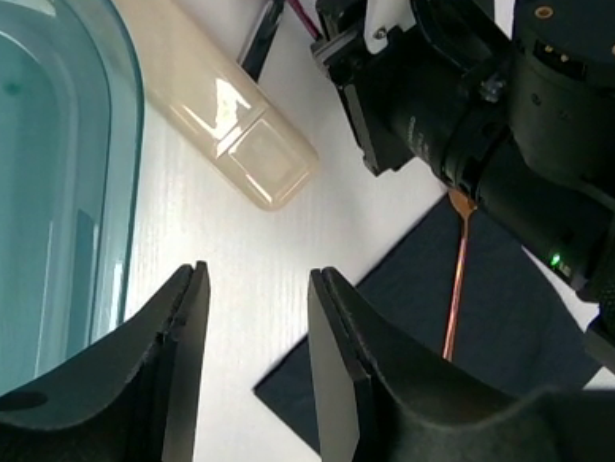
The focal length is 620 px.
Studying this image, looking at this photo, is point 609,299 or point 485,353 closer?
point 609,299

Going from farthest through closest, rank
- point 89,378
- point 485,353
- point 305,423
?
point 485,353 > point 305,423 > point 89,378

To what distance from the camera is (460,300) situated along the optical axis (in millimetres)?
436

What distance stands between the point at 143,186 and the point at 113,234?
77 mm

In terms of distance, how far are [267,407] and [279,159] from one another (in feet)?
0.53

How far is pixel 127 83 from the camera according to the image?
0.853 feet

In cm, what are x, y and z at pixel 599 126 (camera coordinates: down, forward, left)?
(-2.8, 17.1, -7.9)

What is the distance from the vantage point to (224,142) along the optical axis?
33.6 cm

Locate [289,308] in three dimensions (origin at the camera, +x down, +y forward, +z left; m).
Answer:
(0.048, 0.392, 0.012)

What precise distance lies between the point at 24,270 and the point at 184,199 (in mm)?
96

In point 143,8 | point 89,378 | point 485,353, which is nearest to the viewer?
point 89,378

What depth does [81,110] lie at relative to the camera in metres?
0.33

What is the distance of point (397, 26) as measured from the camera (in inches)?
10.12

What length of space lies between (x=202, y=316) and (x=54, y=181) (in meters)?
0.23

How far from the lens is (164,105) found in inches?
12.77

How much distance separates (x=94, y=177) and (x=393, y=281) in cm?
20.9

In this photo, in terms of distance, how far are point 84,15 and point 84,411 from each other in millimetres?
222

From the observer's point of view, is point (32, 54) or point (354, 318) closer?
point (354, 318)

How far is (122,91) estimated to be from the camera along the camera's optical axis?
26.0cm

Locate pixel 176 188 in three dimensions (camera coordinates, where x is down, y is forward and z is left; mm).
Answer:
(-25, 354, 75)

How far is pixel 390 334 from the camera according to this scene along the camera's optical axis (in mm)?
105

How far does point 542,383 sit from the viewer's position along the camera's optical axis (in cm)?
47.5
